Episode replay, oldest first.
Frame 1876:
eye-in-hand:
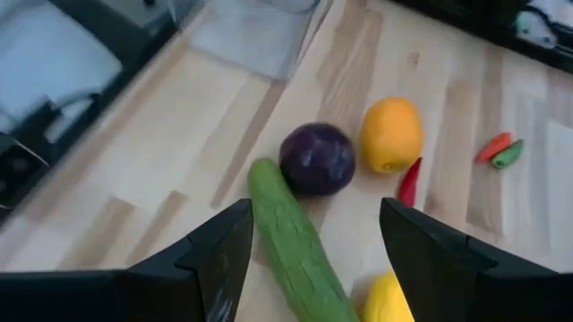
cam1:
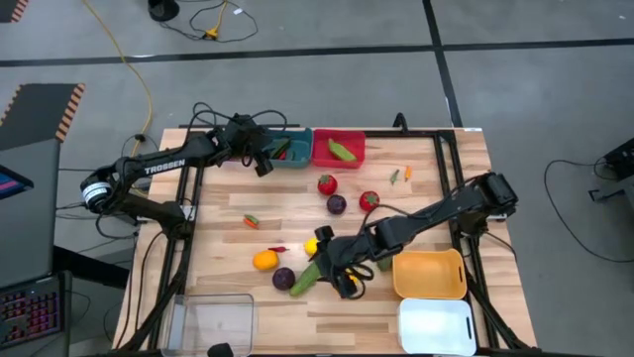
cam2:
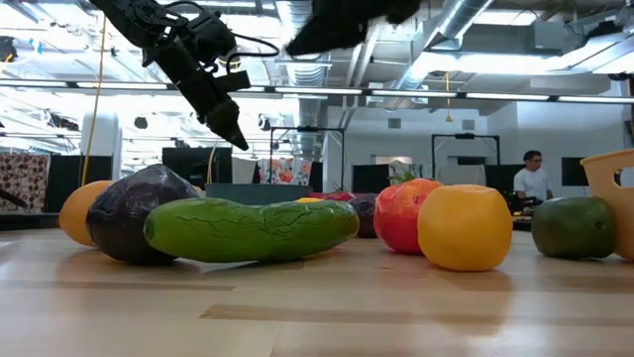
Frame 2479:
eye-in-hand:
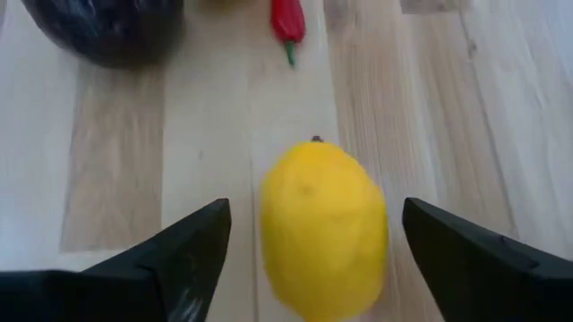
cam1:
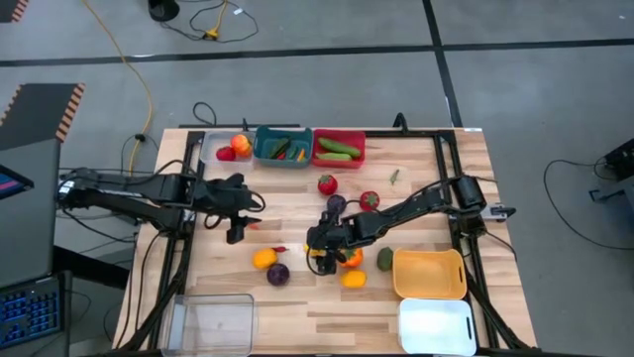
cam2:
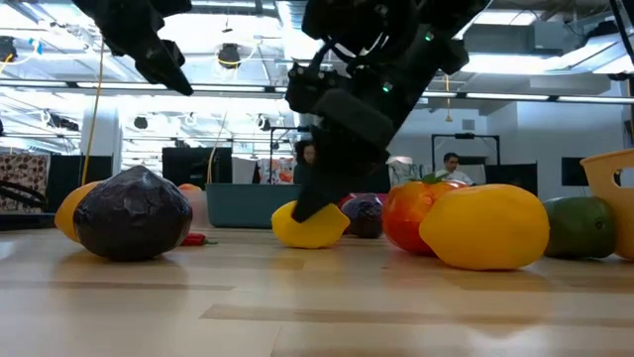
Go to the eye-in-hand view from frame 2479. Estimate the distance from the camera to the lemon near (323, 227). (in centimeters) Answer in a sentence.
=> The depth is 9.1 centimetres.
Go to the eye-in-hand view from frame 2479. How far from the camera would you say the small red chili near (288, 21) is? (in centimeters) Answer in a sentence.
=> It's roughly 15.1 centimetres from the lens.
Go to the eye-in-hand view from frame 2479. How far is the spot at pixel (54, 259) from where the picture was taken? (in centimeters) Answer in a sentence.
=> That's 13.1 centimetres.
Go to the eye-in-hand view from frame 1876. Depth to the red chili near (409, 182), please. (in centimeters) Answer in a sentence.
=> It's roughly 28.4 centimetres from the lens.
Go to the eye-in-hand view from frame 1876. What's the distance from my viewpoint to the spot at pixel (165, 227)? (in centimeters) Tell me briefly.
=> Roughly 24.3 centimetres.
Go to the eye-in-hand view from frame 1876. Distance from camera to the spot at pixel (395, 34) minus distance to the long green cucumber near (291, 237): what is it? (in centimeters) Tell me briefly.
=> by 17.1 centimetres
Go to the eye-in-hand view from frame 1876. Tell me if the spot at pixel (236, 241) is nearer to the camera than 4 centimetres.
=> no
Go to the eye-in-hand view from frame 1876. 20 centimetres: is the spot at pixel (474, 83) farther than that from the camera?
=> yes
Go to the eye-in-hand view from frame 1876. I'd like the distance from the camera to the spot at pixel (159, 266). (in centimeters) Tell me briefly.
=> 6.0 centimetres or so.
